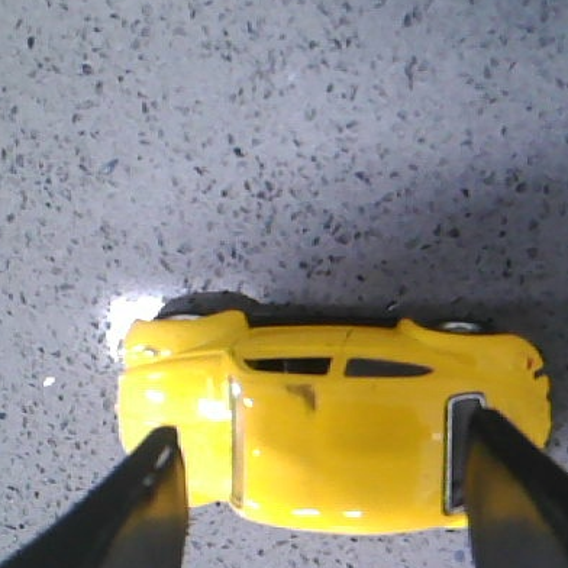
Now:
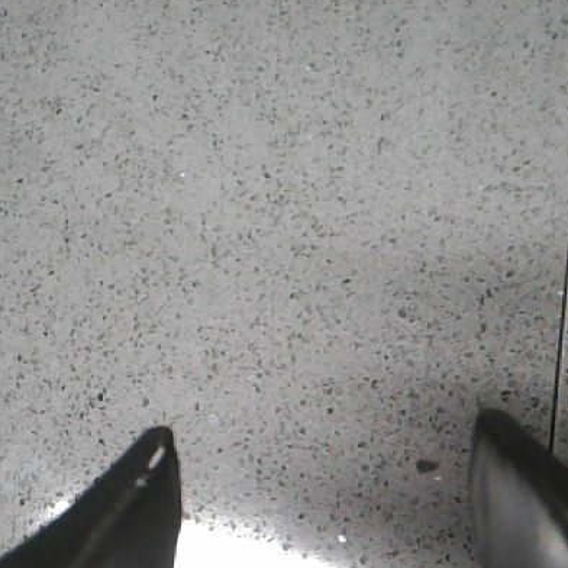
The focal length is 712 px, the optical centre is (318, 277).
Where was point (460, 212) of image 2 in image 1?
[556, 172]
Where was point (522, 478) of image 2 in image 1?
on the gripper
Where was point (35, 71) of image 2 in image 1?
out of view
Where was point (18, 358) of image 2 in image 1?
out of view
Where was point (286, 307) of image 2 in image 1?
hidden
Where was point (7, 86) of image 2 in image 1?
out of view
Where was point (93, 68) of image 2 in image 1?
out of view
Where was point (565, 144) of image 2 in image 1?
out of view
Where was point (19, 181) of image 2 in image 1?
out of view
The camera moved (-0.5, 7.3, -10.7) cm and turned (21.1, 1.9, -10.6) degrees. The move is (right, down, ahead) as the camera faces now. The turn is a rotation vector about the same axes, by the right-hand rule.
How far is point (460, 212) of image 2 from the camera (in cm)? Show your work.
Same point in image 1: (556, 172)
Lens distortion: small
Without the rotation = (556, 172) rotated by (-21.1, -1.9, 10.6) degrees = (526, 481)
Disparity in y = 481 - 212 = 269 px
Pixels from centre = 481 - 277 = 204 px
Depth = (focal length · move down - pixels from centre · move ahead) / disparity = (712 · 7.3 - 204 · (-10.7)) / 269 = (5197.6 - (-2182.8)) / 269 = 7380.4 / 269 = 27.4 cm
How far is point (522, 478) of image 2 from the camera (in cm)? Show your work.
Same point in image 1: it moves with the camera, so can't triangulate
Estimated depth ≈ 9.0 cm
